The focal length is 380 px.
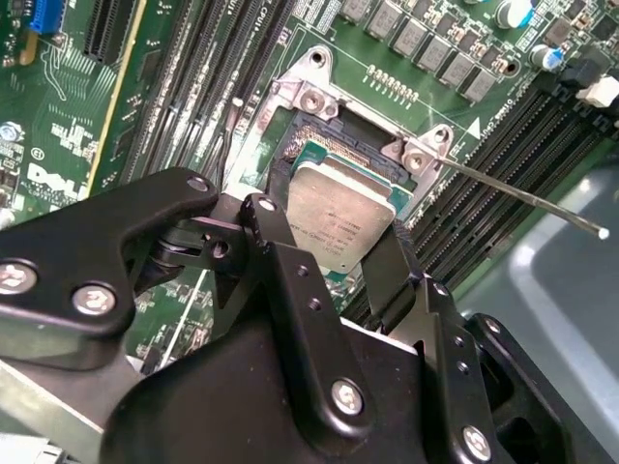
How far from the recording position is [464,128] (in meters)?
0.148

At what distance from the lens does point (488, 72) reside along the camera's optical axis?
132 millimetres

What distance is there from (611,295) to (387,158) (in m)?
0.093

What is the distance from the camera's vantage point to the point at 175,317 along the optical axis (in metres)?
0.203

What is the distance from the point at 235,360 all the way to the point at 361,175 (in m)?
0.094

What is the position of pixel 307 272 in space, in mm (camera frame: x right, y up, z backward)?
(0, -10, -90)

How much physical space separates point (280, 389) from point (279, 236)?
0.145 ft

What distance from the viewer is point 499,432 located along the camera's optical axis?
94 millimetres

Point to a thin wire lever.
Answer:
(523, 193)

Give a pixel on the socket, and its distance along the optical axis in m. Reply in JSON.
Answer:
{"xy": [335, 144], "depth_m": 0.149}

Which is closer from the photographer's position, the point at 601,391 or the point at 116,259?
the point at 116,259

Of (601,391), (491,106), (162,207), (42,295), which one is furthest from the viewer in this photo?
(491,106)

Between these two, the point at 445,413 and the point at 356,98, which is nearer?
the point at 445,413

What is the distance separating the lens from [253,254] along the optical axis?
100 millimetres

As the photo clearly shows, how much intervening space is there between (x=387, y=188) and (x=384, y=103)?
32mm

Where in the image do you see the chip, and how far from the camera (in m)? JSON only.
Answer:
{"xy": [340, 214], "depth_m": 0.148}

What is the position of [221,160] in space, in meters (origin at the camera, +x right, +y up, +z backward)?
(-0.035, 0.027, -0.154)

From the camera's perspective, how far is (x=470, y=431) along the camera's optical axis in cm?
7.0

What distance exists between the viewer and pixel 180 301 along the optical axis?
19.7 cm

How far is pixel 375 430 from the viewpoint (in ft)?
0.224
